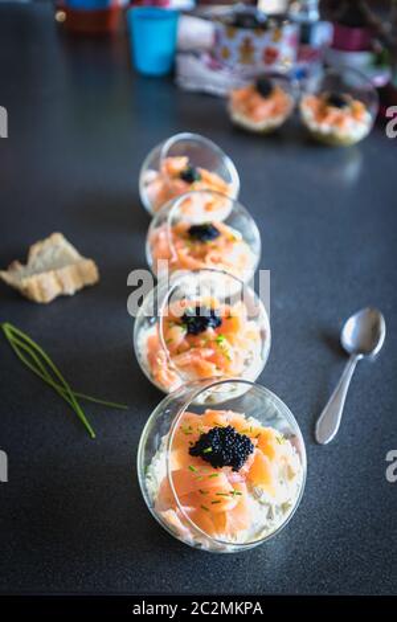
Input: is the point at x=27, y=441 further away than 160 centimeters from cam
(Y/N)
Output: N.
Input: Looking at this photo, what's the depth of the caviar garnish at x=222, y=447, in cm?
Output: 57.2 centimeters.
Input: Compared with the clear glass cup at x=207, y=481, is the point at x=39, y=328 closer to the camera? (Y/N)
Output: N.
Input: What's the distance from my viewpoint to the point at x=119, y=481, in cm?
Output: 63.6 centimeters.
